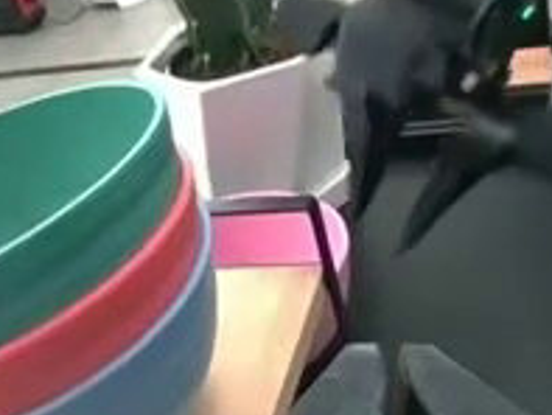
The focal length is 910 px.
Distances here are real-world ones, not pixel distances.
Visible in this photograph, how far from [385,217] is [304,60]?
140 millimetres

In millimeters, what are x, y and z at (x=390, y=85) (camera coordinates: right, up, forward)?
(49, 52, 389)

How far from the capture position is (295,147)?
65.5 centimetres

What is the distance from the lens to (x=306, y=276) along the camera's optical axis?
38.8 cm

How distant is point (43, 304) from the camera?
23.0cm

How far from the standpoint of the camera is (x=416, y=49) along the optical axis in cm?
38.4

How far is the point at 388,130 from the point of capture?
0.484 meters

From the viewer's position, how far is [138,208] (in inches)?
9.87

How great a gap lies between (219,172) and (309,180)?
0.071m

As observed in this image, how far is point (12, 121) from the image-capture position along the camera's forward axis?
33.3 centimetres

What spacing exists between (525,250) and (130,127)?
375 mm

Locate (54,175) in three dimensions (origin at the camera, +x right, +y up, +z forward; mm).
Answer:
(-81, 12, 339)

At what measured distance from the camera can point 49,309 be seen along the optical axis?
0.231 metres

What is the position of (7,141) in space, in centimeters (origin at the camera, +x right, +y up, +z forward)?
(-9.8, 2.4, 33.6)

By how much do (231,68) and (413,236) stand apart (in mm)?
238

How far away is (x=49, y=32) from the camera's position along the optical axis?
4021 millimetres
